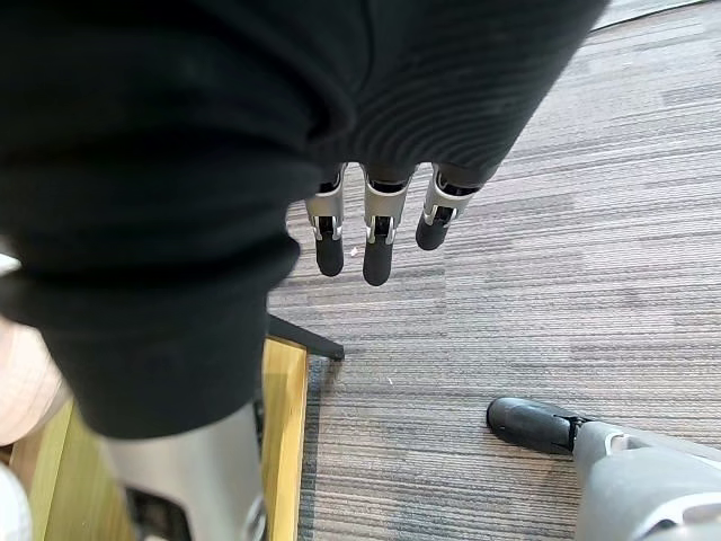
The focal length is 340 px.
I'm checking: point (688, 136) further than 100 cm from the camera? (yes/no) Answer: No
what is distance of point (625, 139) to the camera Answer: 55 cm
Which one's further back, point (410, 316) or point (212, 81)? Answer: Point (410, 316)
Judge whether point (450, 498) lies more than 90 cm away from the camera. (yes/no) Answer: No
